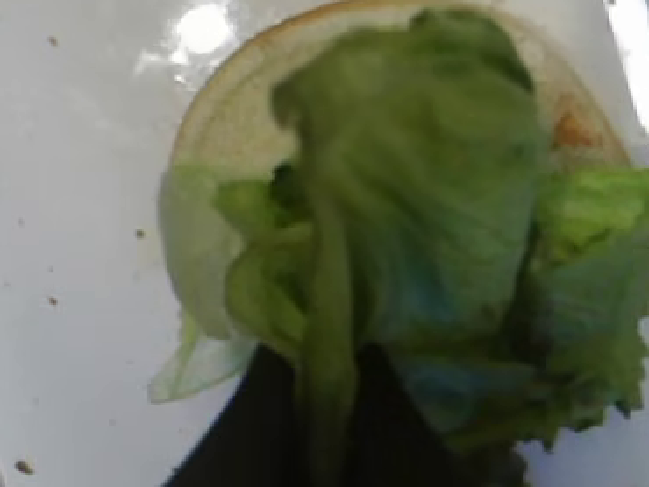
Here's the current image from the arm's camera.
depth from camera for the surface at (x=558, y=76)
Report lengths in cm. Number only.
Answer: 16.3
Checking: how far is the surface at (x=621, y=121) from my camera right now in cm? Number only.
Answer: 16.6
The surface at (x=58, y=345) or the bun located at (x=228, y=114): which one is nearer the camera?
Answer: bun located at (x=228, y=114)
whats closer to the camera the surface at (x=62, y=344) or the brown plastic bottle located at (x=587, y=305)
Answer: Not in the image.
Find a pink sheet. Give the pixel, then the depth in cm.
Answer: No pink sheet in this image.
